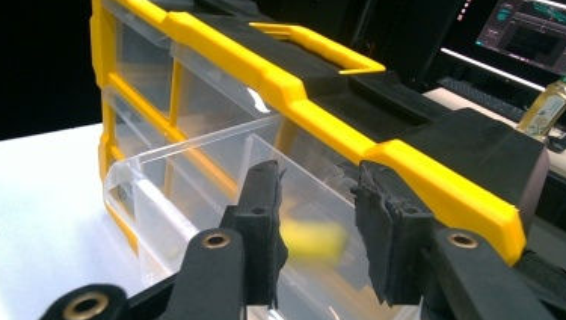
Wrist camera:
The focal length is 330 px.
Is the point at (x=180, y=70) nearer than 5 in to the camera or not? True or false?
false
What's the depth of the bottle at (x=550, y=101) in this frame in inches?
38.0 in
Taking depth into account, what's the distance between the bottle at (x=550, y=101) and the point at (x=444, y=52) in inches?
23.0 in
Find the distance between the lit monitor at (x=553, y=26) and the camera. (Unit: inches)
47.8 in
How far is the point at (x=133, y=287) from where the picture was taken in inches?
15.4 in
